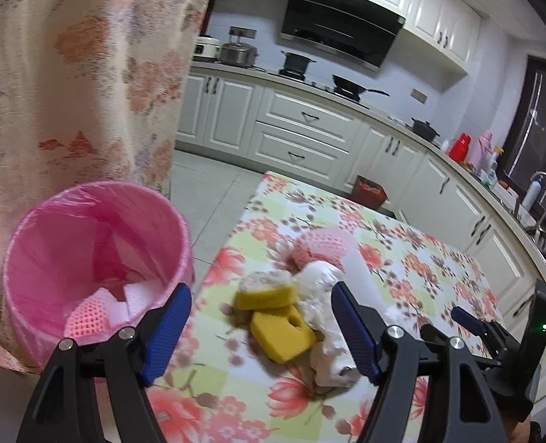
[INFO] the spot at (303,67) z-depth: 151 centimetres
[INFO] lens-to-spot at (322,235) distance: 31 centimetres
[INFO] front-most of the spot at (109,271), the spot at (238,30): the spot at (109,271)
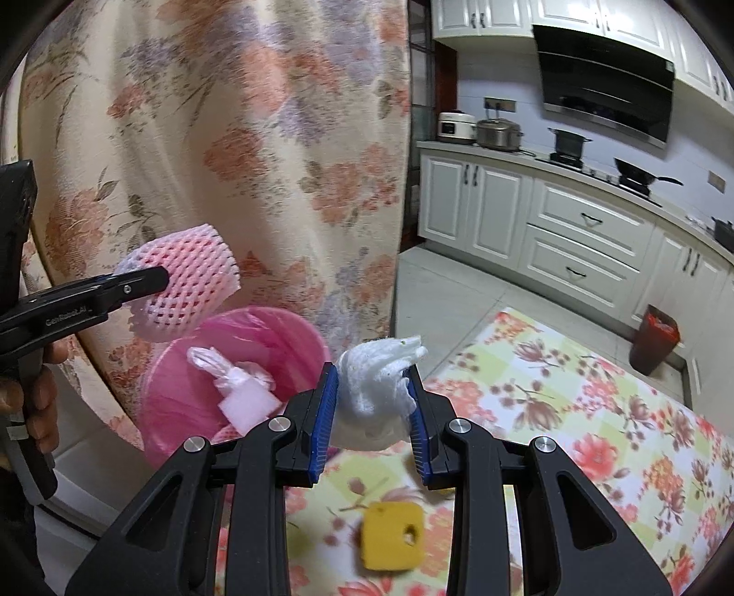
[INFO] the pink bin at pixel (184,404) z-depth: 31 centimetres
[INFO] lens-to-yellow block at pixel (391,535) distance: 18 centimetres
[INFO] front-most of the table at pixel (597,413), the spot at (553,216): the table at pixel (597,413)
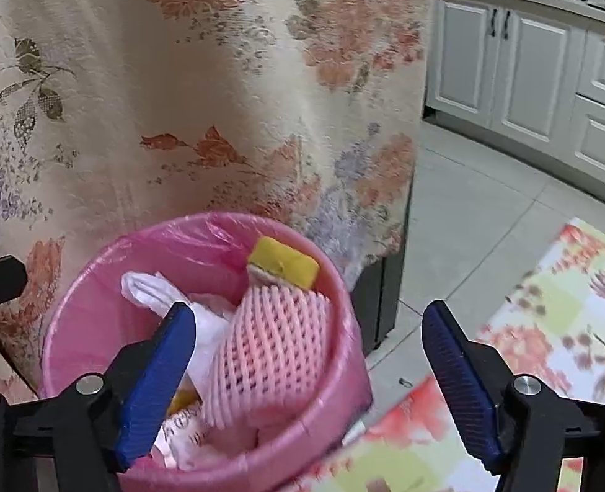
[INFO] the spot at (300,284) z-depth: 28 centimetres
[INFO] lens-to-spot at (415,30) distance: 43 centimetres
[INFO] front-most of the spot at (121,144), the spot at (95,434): the spot at (95,434)
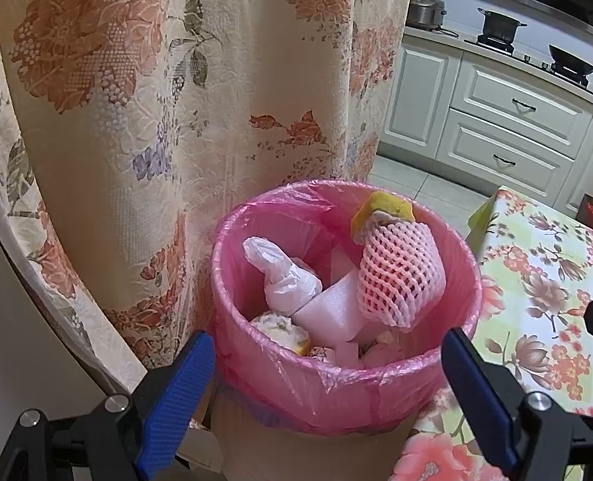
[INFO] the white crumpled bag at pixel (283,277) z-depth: 35 centimetres
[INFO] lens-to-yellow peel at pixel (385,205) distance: 33 centimetres
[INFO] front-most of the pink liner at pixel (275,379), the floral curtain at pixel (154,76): the floral curtain
